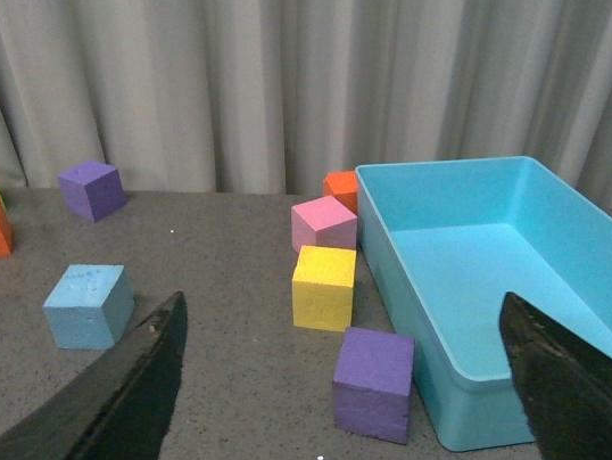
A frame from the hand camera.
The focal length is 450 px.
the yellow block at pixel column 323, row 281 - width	5.7cm
